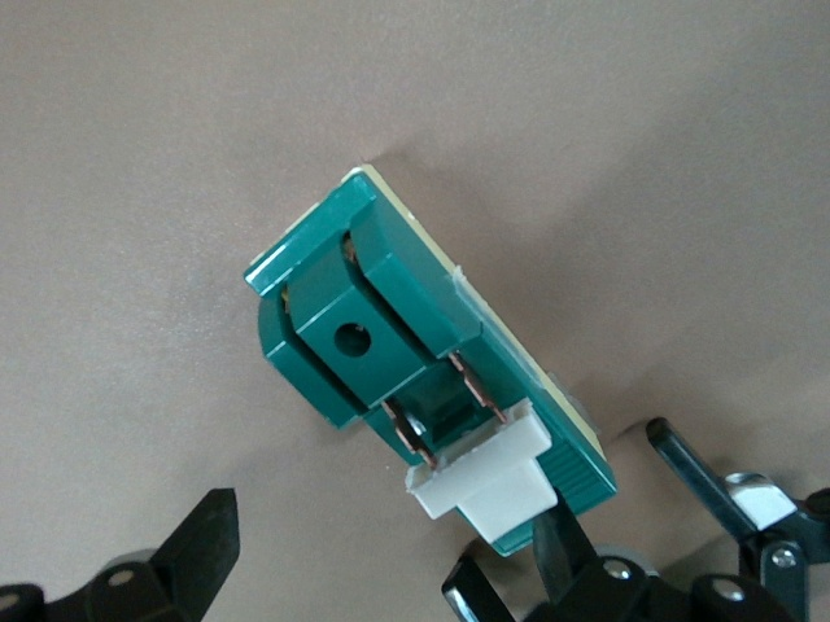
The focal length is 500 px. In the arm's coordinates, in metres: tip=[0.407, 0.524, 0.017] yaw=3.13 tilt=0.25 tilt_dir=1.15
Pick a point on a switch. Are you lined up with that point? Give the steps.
Switch: pixel (428, 389)
Going straight down, the gripper lands at: (392, 464)
Error right in the picture ≈ 0.015 m
Error up in the picture ≈ 0.050 m
Picture right, in the arm's axes = (cos(yaw), sin(yaw)) = (cos(3.13), sin(3.13)) = (-1.000, 0.012)
Picture up, in the arm's axes = (-sin(yaw), cos(yaw)) = (-0.012, -1.000)
Move = error right · picture right + error up · picture up = 0.015 · (-1.000, 0.012) + 0.050 · (-0.012, -1.000) = (-0.016, -0.050) m
Target = tip + move = (0.407, 0.524) + (-0.016, -0.050) = (0.391, 0.474) m
Distance to move = √((-0.016)² + (-0.050)²) = 0.052 m
Lined up (within 0.02 m)? 0.052 ≥ 0.02, so no
